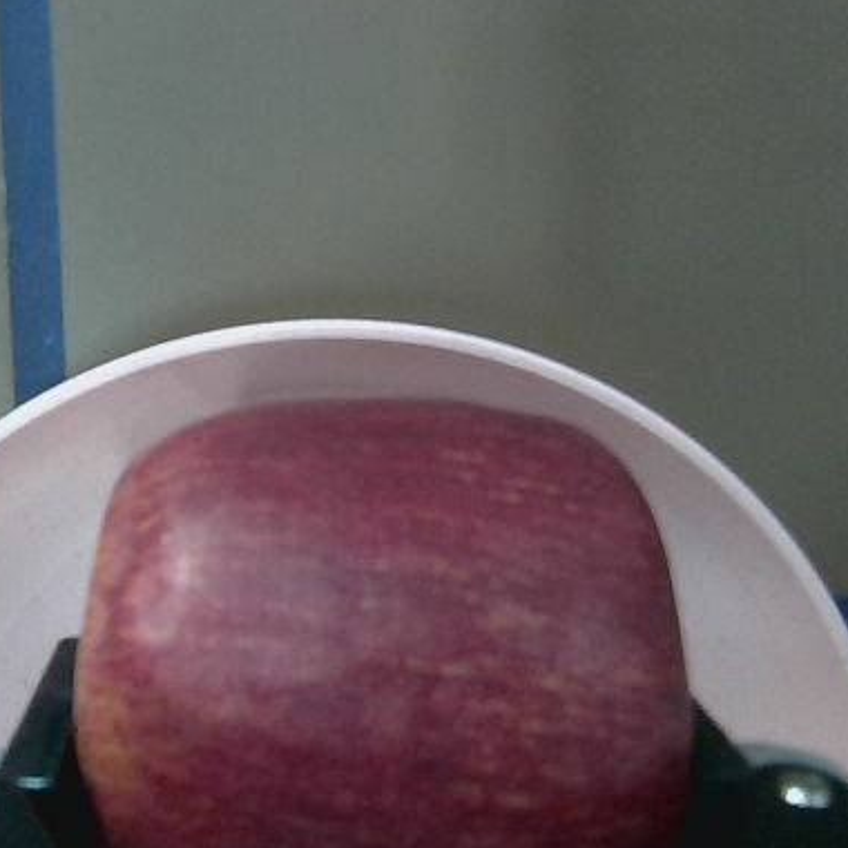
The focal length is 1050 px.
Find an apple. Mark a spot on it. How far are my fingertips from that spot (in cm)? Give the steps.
Where the fingertips would meet: at (350, 687), depth ≈ 15.9 cm
Apple: at (382, 706), depth ≈ 10.6 cm
Ahead = object depth - fingertip depth = 10.6 - 15.9 = -5.3 cm
Right of the fingertips ≈ -0.1 cm
Down from the fingertips ≈ -1.1 cm
Straight-line distance = √(ahead² + right² + down²) = √((-5.3)² + (-0.1)² + (-1.1)²) = 5.4 cm
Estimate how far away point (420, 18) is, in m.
0.189
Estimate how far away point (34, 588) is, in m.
0.196
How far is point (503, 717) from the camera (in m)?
0.106
